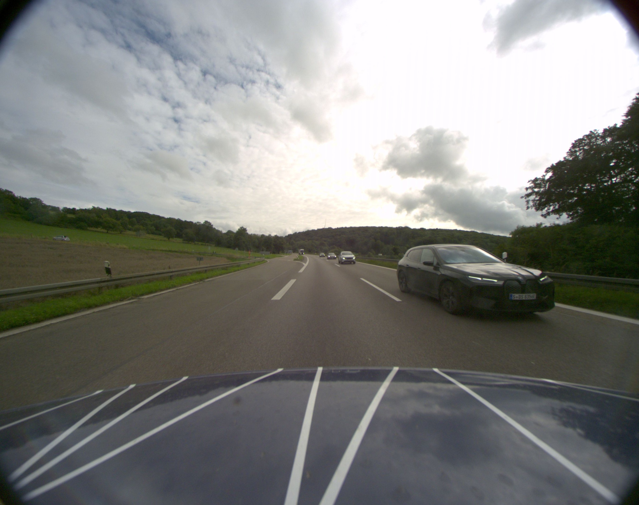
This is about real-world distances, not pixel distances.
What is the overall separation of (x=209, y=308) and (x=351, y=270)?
14048 millimetres

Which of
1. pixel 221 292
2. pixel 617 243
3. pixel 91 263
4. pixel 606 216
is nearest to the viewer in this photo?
pixel 221 292

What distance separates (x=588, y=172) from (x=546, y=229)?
11.6 m

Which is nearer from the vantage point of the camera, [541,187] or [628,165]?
[628,165]

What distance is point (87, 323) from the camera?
5685mm

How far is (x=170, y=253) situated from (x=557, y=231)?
77433 millimetres

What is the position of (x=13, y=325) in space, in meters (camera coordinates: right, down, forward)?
(-6.88, 1.57, 5.02)

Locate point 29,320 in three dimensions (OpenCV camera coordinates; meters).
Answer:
(-6.98, 1.57, 5.37)

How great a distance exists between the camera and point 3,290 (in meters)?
12.1

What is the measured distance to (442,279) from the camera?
6.91m

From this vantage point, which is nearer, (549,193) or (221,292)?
(221,292)

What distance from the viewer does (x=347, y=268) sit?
2226cm

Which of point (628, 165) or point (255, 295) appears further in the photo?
point (628, 165)

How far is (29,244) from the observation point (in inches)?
1551

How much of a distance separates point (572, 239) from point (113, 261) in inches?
2824

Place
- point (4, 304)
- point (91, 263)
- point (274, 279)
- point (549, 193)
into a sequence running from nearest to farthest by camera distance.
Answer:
point (4, 304) < point (274, 279) < point (91, 263) < point (549, 193)

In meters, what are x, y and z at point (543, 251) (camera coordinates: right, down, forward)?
(40.81, -0.70, 41.07)

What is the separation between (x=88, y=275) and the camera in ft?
62.1

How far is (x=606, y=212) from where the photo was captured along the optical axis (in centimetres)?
3958

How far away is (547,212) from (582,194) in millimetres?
5908

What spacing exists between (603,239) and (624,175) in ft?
47.1

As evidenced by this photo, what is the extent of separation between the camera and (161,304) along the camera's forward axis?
7766 mm

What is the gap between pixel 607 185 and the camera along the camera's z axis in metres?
41.9
